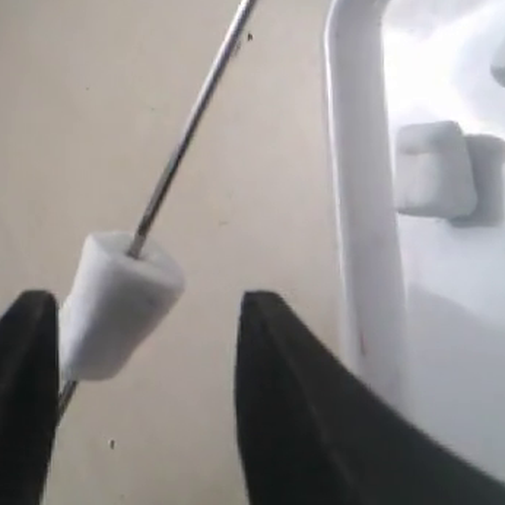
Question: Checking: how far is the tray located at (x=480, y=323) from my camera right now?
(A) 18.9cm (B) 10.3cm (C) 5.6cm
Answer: A

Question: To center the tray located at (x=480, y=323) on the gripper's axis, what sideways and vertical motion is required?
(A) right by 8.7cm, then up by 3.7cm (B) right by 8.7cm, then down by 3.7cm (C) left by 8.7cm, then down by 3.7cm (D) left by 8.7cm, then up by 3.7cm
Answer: B

